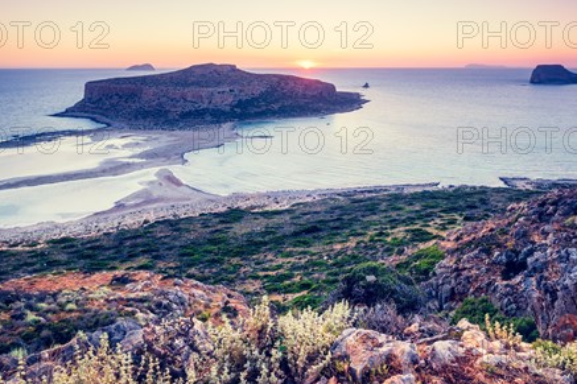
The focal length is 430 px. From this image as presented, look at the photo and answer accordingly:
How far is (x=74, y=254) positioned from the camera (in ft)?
110

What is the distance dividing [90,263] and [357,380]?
1142 inches

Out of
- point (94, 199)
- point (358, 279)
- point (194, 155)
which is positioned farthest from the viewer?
point (194, 155)

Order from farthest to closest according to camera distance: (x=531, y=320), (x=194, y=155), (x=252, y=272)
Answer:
(x=194, y=155), (x=252, y=272), (x=531, y=320)

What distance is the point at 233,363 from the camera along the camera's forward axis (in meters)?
5.97

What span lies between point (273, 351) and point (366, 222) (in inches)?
1272

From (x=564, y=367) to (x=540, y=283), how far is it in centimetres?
716

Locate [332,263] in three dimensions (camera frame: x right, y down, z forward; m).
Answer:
(2.80, 4.51, 27.07)

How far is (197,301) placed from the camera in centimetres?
1534

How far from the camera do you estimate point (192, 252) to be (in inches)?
1268

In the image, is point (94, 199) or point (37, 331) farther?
point (94, 199)

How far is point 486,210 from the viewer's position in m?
38.1

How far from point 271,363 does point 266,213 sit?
3784 centimetres

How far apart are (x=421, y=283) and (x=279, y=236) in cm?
1790

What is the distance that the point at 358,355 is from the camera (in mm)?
5864

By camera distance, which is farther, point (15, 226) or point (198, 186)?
point (198, 186)

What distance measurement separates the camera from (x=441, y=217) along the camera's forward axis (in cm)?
3676

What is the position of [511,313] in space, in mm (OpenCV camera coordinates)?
(6759, 3683, 12582)

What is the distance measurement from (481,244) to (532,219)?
319 centimetres

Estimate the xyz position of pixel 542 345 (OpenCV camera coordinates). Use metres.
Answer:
(4.29, 2.60, 7.01)

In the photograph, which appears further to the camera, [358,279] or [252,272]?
[252,272]

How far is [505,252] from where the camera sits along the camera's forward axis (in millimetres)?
16520

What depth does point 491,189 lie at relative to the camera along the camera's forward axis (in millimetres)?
49356
